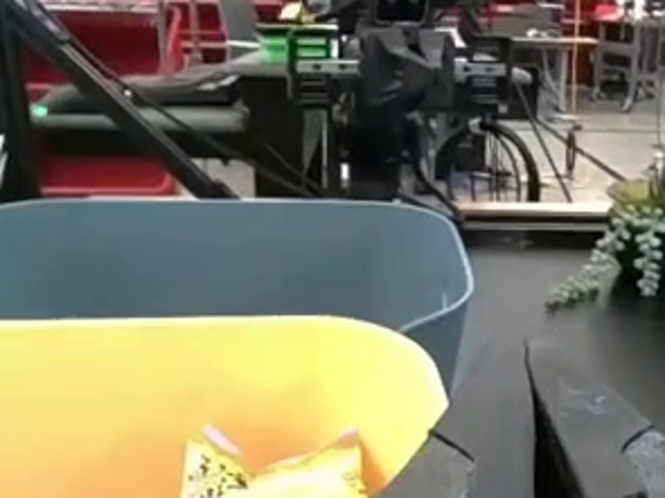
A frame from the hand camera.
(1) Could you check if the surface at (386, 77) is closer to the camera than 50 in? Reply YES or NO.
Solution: YES
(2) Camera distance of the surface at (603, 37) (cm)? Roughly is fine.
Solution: 467 cm
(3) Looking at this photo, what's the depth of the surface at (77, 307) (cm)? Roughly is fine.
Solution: 49 cm
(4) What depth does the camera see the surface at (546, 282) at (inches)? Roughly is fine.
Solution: 26 in
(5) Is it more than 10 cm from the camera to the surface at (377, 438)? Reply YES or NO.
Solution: YES
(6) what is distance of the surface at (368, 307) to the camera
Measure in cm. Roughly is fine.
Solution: 48 cm
